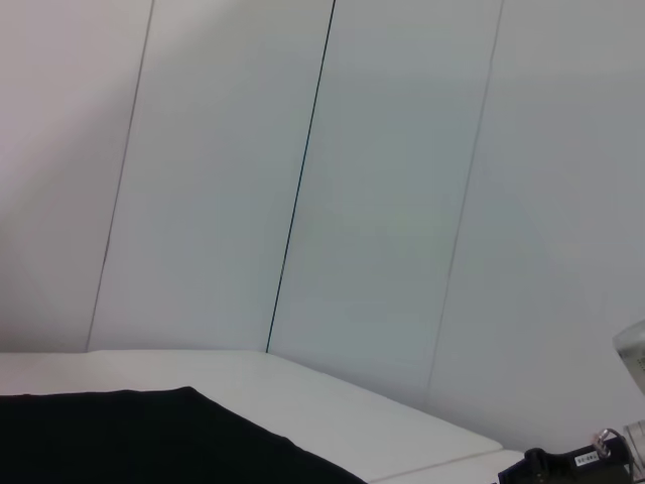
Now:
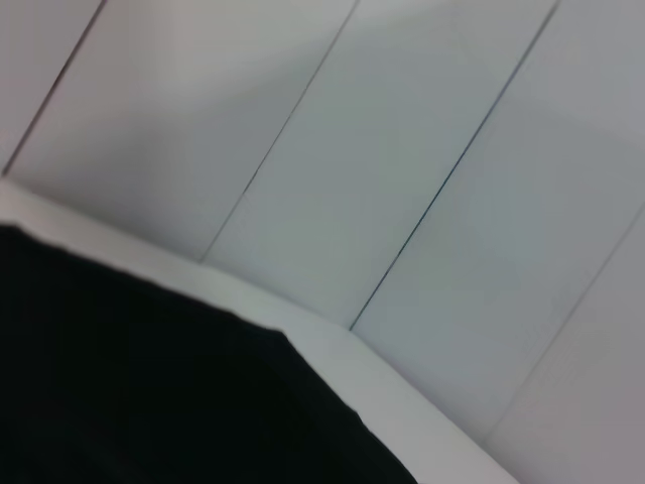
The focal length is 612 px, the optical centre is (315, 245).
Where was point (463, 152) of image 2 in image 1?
[304, 141]
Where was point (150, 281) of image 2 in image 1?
[25, 398]
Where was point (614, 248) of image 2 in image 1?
[465, 179]
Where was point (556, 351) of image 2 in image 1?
[453, 291]
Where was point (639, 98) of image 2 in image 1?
[435, 35]
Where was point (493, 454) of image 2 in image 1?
[436, 409]
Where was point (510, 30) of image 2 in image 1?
[300, 13]
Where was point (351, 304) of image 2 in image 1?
[258, 323]
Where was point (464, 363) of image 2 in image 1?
[380, 336]
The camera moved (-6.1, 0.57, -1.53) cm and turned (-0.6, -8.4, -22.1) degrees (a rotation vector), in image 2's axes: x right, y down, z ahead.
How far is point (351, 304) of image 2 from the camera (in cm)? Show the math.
Match in image 1: (258, 323)
Lens distortion: small
Without the rotation = (258, 323) rotated by (0.6, 8.4, 22.1) degrees = (322, 306)
Shift in x = 322 - 351 = -29 px
Pixels from centre = 322 - 315 = 7 px
Depth = (focal length · move right - pixels from centre · move ahead) / shift = (612 · (-6.1) - 7 · (-1.53)) / (-29) = (-3733.2 - (-10.71)) / (-29) = -3722.49 / (-29) = 128.4 cm
